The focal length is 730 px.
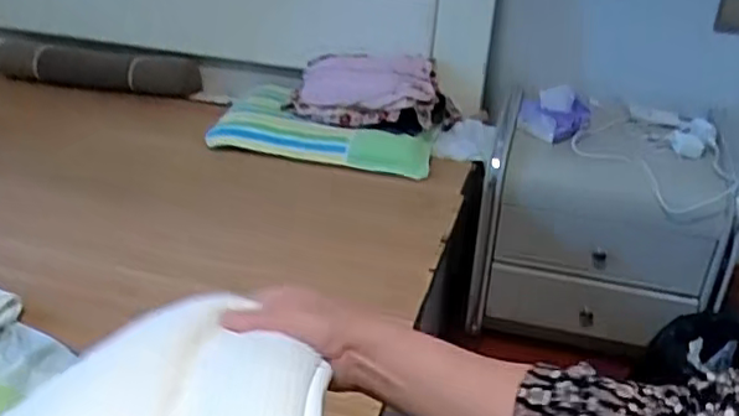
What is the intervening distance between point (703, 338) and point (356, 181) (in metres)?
0.726

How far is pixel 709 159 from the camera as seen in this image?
157.3cm

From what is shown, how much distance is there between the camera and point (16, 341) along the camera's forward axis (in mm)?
945

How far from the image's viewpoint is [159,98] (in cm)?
184.3

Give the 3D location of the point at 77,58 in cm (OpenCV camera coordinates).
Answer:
(-69.0, -35.3, 172.3)

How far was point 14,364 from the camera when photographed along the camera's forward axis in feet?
2.978

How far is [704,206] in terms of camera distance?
4.489ft

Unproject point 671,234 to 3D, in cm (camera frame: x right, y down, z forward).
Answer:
(57.9, 5.1, 139.7)

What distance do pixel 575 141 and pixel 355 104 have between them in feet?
1.558

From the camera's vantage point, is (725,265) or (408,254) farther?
(725,265)

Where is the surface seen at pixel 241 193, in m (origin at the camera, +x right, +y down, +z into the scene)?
(-0.279, -0.031, 1.584)

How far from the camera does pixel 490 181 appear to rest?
5.120ft

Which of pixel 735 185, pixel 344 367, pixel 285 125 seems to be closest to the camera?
pixel 344 367

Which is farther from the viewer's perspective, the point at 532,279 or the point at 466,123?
the point at 466,123

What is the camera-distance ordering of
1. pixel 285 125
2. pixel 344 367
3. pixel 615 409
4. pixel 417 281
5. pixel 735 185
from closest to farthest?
pixel 615 409 → pixel 344 367 → pixel 417 281 → pixel 735 185 → pixel 285 125

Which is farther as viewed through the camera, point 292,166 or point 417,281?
point 292,166

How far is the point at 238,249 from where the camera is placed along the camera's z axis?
1.550 meters

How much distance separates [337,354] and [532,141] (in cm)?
105.2

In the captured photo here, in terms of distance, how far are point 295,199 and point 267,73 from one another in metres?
0.384

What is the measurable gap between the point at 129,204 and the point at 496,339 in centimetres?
85.8

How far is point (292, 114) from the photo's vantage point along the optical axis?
1596 millimetres

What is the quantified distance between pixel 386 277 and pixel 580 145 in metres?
0.642

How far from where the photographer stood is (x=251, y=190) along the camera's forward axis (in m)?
1.572
